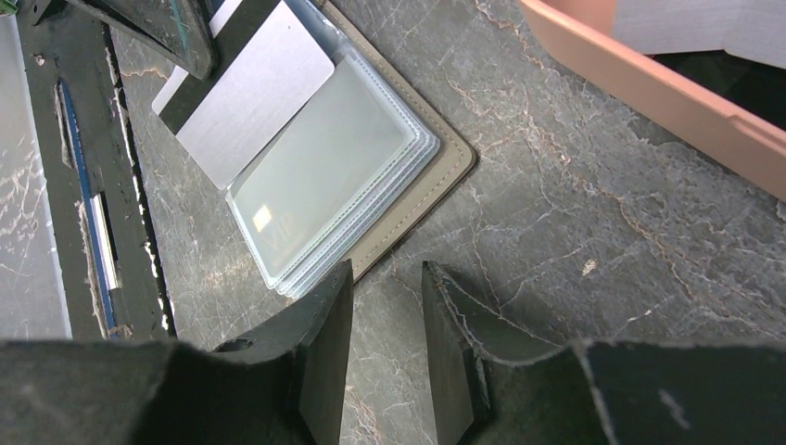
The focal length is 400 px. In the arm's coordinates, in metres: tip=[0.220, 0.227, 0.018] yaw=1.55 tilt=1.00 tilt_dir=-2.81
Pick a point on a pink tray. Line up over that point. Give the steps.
Pink tray: pixel (721, 129)
Spot straight below the gripper: (402, 266)
Error right in the image ≈ 0.094 m
Error up in the image ≈ 0.035 m
Image right, in the arm's axes = (cos(yaw), sin(yaw)) = (cos(1.55), sin(1.55)) = (0.021, 1.000)
Image up, in the arm's axes = (-sin(yaw), cos(yaw)) = (-1.000, 0.021)
Move = error right · image right + error up · image up = 0.094 · (0.021, 1.000) + 0.035 · (-1.000, 0.021) = (-0.033, 0.095) m
Target = tip + move = (0.220, 0.227) + (-0.033, 0.095) = (0.187, 0.322) m
Length of the move = √((-0.033)² + 0.095²) = 0.101 m
Lined up to begin with (within 0.02 m)? 0.101 ≥ 0.02, so no
